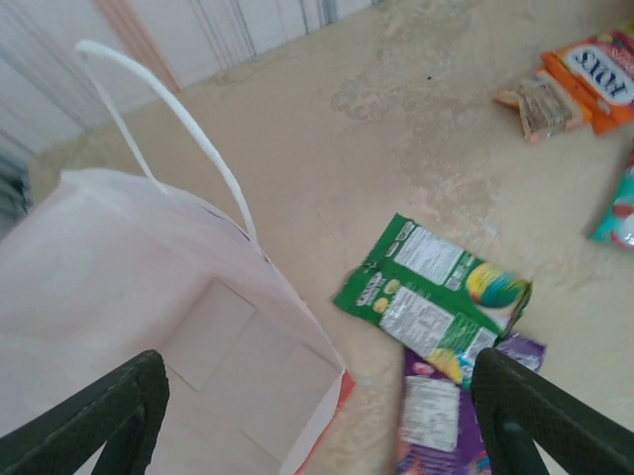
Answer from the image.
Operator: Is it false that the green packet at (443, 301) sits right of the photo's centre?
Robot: No.
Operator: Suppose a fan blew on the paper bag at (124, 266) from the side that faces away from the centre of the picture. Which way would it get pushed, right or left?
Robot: Right.
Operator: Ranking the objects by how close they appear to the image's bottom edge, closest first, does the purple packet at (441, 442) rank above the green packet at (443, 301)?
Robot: Yes.
